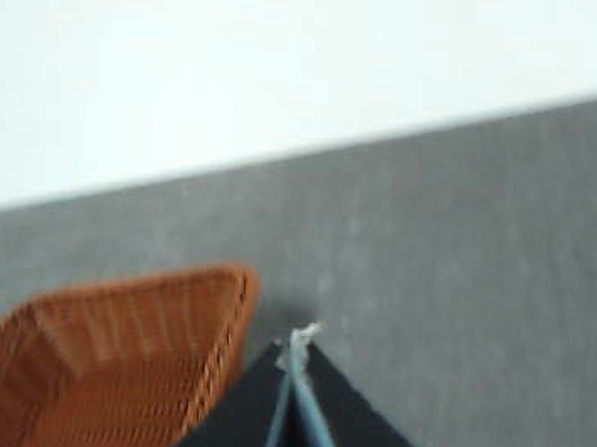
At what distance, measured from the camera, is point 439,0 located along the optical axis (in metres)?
0.712

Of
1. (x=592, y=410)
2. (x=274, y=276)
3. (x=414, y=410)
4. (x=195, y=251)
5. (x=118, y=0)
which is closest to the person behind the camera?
(x=592, y=410)

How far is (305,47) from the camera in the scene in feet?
2.476

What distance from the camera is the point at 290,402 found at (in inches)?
4.27

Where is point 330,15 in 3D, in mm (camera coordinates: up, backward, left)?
(203, -735, -31)

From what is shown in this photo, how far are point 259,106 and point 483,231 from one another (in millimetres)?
305

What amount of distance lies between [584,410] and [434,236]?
21.7 cm

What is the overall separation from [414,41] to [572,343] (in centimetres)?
37.8

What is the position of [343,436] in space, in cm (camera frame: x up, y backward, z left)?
(-2.6, -9.5, -0.6)

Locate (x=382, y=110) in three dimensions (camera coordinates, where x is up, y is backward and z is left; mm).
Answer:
(117, -777, -87)

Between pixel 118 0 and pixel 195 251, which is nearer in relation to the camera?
pixel 195 251

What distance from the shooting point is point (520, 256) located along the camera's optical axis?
54.7 centimetres

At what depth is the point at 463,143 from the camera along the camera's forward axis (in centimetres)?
73.5

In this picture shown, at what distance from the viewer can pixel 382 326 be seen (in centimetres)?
52.1

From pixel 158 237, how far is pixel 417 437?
0.385m

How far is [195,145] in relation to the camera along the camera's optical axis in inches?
32.65

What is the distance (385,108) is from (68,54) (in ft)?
1.108

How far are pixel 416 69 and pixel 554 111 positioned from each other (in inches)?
5.53

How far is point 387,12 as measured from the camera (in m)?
0.725

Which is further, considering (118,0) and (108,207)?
(108,207)

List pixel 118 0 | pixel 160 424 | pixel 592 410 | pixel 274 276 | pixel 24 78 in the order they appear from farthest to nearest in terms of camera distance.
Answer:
pixel 24 78 > pixel 118 0 > pixel 274 276 > pixel 160 424 > pixel 592 410

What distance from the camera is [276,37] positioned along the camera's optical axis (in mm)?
754

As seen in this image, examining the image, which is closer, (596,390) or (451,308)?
(596,390)
